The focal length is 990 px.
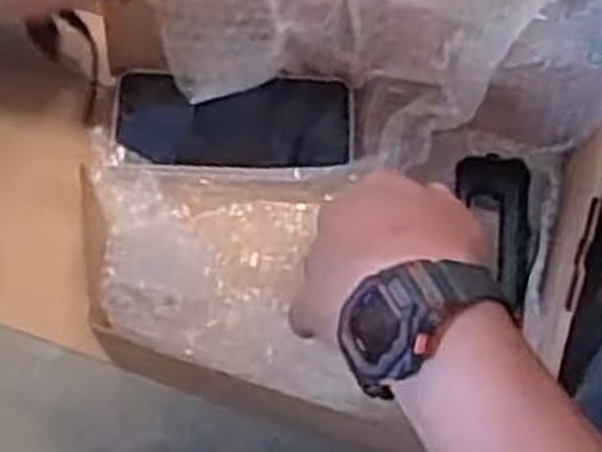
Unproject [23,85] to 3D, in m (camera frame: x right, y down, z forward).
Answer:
(-0.196, -0.099, 0.690)

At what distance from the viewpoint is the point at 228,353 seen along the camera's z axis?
0.601 metres

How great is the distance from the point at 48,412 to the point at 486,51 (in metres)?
0.362

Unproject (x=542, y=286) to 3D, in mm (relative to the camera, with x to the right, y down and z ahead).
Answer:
(147, 37, 613)

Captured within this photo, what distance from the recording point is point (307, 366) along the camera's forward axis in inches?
23.75

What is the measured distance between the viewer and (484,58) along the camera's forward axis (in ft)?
2.115

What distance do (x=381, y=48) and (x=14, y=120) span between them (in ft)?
0.858

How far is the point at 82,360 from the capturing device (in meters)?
0.639

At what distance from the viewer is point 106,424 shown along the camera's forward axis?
2.046 ft

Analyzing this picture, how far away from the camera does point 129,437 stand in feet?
2.040

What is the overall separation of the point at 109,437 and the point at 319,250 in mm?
204

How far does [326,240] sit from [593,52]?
23.0 centimetres

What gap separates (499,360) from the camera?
0.396 metres

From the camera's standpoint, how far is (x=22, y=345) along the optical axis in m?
0.637

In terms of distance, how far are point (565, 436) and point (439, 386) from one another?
0.052m

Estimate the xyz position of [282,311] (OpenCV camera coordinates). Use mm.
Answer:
(-13, 55, 636)

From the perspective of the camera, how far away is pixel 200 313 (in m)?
0.622

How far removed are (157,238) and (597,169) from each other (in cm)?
28.3
